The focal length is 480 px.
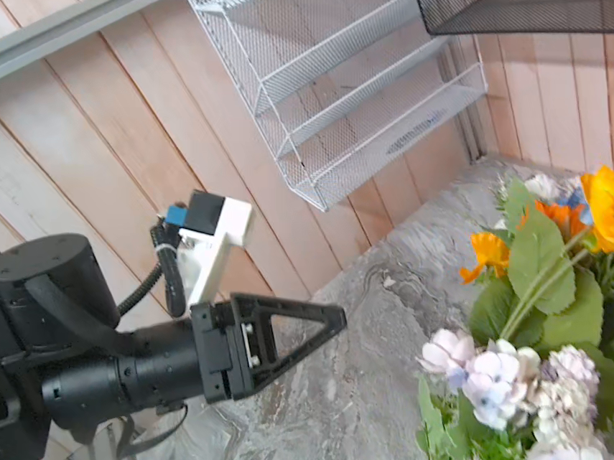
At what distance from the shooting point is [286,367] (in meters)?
0.339

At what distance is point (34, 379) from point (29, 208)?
36.7cm

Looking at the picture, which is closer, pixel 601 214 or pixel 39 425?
pixel 601 214

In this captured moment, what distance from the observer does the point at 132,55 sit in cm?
67.0

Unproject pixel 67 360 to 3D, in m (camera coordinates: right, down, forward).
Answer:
(-0.153, 0.084, 0.362)

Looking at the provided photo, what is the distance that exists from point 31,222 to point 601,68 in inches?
29.26

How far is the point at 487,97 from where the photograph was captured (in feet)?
2.671

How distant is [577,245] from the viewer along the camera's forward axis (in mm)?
372

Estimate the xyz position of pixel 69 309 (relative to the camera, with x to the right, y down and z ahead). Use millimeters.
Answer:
(-139, 48, 334)

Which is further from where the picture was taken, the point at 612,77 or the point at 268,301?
the point at 612,77

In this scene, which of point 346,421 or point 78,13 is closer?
point 346,421

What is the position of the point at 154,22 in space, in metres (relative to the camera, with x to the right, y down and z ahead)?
(-0.174, -0.235, 0.668)

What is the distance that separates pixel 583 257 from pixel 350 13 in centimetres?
49.9

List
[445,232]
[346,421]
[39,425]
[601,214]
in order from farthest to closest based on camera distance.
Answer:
1. [445,232]
2. [346,421]
3. [39,425]
4. [601,214]

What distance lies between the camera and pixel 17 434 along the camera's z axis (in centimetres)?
33.7

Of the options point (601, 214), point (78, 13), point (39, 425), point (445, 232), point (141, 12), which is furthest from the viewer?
point (445, 232)

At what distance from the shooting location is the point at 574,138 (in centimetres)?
67.9

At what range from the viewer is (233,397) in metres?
0.331

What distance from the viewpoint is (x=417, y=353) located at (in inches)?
22.36

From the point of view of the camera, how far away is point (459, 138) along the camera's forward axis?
2.902ft

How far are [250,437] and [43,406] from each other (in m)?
0.297

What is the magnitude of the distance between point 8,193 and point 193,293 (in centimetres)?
38.8

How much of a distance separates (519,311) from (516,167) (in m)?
0.429
